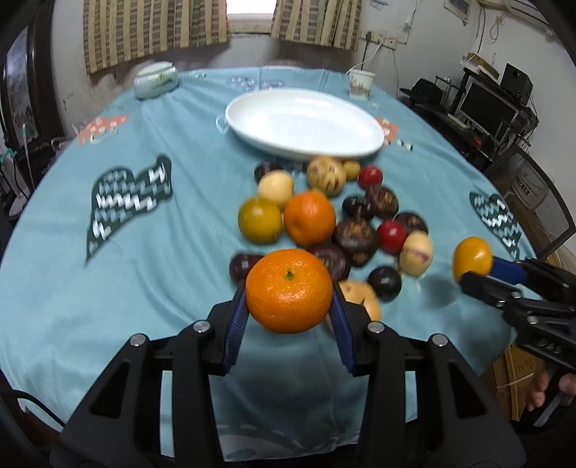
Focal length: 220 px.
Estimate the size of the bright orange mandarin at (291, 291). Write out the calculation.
True span ≈ 4.2 cm
Edges: (245, 291), (333, 291)
Span in the image = 333 − 245 = 88 px
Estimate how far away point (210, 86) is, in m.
0.47
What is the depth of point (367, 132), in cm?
33.9
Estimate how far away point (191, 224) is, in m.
0.20
